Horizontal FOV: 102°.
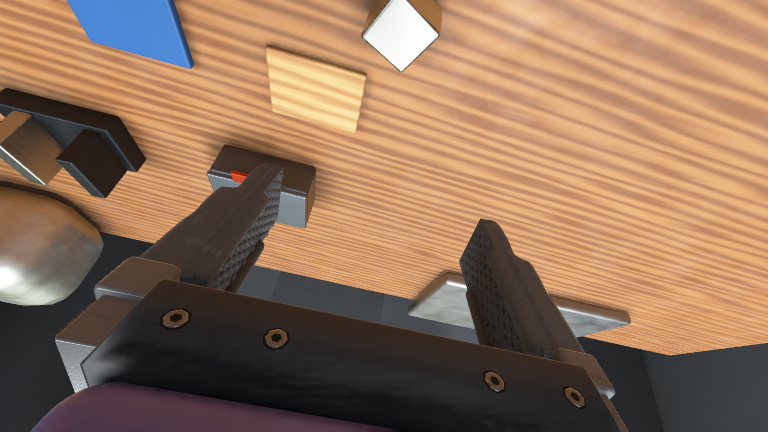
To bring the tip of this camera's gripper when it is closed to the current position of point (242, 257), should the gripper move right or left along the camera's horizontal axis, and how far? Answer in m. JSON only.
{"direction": "left", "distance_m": 0.048}

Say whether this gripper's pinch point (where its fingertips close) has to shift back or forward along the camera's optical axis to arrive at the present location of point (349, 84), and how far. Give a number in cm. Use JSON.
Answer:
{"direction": "forward", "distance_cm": 16.3}

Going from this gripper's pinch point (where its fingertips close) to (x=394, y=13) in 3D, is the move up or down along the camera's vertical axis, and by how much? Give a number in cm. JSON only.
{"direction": "up", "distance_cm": 14.6}

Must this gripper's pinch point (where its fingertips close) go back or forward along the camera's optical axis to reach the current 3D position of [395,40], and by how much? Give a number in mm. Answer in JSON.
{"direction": "forward", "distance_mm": 88}

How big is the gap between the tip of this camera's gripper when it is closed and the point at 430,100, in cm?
21.9

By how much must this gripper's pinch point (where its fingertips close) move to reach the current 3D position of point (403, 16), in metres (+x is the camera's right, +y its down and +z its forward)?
(0.017, -0.145, 0.072)

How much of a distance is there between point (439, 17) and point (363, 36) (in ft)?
0.20

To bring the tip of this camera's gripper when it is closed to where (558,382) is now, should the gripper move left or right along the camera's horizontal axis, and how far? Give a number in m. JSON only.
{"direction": "right", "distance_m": 0.040}

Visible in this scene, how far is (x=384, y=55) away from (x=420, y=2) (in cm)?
4.4

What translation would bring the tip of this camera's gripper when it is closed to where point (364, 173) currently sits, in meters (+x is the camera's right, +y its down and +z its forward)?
(-0.025, -0.061, 0.290)

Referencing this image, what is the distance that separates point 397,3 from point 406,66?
0.155 feet

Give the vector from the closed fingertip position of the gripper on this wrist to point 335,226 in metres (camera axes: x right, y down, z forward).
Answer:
(-0.088, 0.019, 0.432)

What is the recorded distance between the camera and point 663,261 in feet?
1.71

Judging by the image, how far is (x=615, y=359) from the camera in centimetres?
300.9

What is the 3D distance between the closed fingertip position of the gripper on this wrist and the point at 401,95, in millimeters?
217

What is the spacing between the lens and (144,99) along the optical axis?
1.265 ft

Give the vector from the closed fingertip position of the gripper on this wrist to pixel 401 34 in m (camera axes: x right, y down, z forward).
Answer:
(0.016, -0.138, 0.083)

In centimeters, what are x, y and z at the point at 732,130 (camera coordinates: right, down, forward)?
(34.1, -8.4, 30.7)

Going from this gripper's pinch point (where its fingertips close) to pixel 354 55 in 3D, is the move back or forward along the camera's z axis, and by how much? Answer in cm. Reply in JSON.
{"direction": "forward", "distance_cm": 14.5}

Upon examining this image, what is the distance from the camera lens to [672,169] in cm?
35.8
